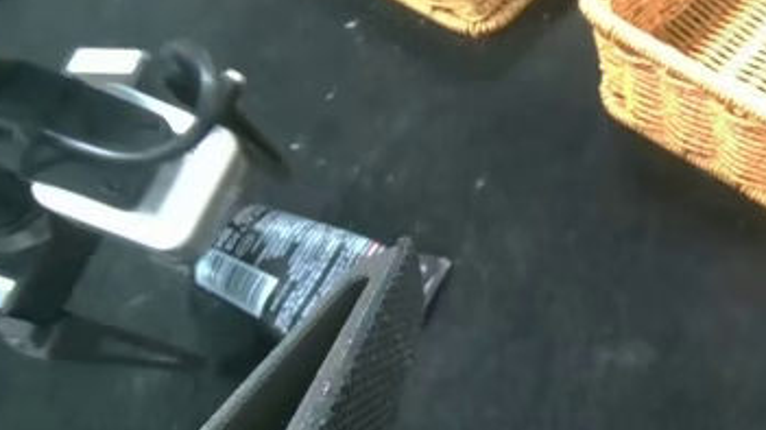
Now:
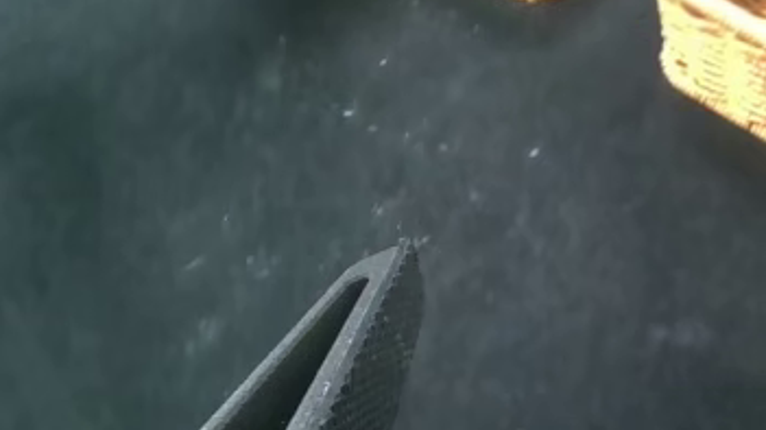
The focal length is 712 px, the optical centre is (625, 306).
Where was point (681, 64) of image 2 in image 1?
[619, 96]
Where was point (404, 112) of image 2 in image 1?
[351, 145]
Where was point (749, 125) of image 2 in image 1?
[685, 153]
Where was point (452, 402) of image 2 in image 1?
[404, 428]
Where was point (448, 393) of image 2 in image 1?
[400, 419]
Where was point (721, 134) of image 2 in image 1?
[659, 162]
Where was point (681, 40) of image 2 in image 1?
[618, 74]
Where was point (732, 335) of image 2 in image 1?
[672, 353]
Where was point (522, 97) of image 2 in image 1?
[467, 129]
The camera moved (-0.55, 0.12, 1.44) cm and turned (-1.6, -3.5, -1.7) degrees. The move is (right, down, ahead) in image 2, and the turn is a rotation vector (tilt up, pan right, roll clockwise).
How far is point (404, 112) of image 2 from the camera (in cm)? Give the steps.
Same point in image 1: (351, 145)
Lens distortion: small
With the camera's turn undone = (351, 145) rotated by (1.6, 3.5, 1.7) degrees = (403, 120)
Shift in y = 120 − 112 = 8 px, too small to triangulate
Depth ≈ 38.4 cm
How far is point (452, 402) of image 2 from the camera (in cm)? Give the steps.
Same point in image 1: (404, 428)
Lens distortion: small
With the camera's turn undone = (404, 428) rotated by (1.6, 3.5, 1.7) degrees = (449, 400)
Shift in x = 449 − 452 = -3 px, too small to triangulate
Depth ≈ 31.1 cm
